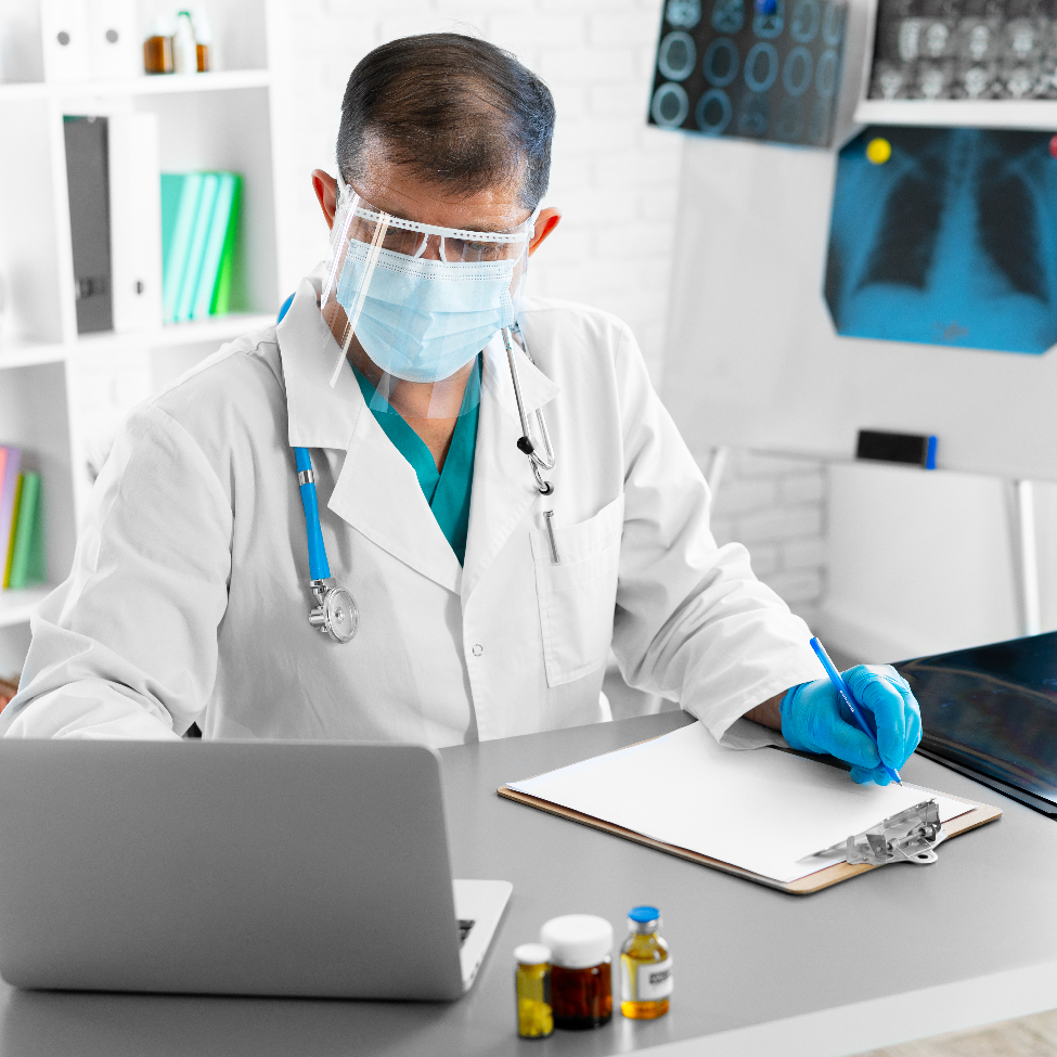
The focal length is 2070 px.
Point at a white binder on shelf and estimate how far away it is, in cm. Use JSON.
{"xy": [136, 221], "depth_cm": 265.4}
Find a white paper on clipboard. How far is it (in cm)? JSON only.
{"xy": [726, 801], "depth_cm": 159.6}
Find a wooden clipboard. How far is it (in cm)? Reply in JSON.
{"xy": [739, 872], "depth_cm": 148.9}
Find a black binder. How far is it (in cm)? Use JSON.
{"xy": [89, 221], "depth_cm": 262.4}
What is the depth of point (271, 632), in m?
1.767
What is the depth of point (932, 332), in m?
2.471
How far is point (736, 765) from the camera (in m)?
1.664
